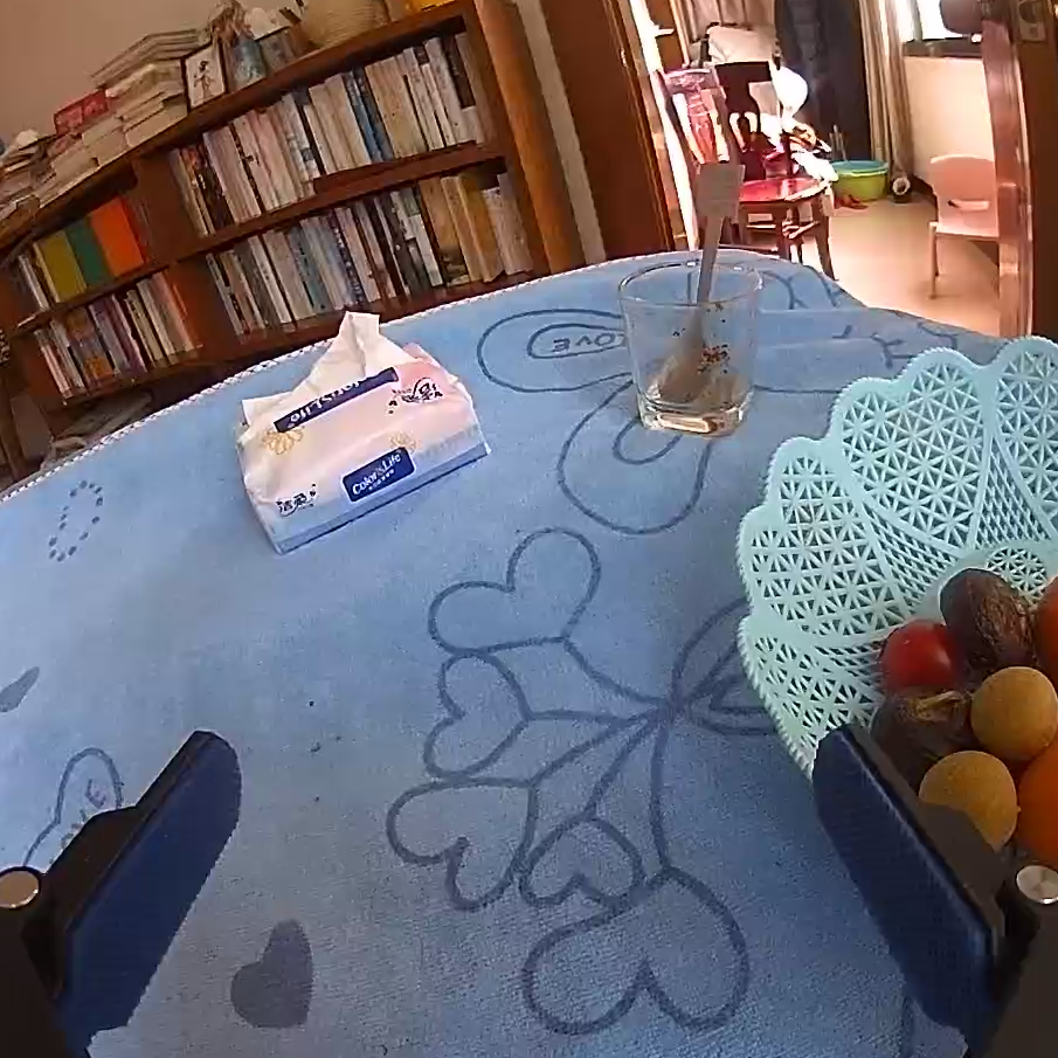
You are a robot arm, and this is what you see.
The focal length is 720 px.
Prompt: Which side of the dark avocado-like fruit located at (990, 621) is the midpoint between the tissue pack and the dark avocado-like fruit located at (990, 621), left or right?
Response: left

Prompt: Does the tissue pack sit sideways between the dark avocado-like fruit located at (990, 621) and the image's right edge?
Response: no

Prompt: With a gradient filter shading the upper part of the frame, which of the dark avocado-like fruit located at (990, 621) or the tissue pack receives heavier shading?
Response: the tissue pack

